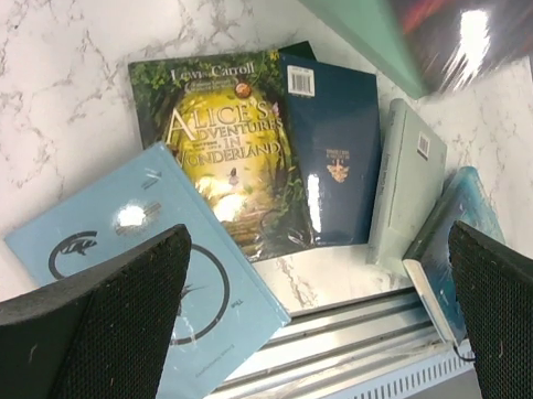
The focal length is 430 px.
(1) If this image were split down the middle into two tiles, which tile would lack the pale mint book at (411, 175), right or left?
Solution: Left.
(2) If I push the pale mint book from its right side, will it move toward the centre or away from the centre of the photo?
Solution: Toward the centre.
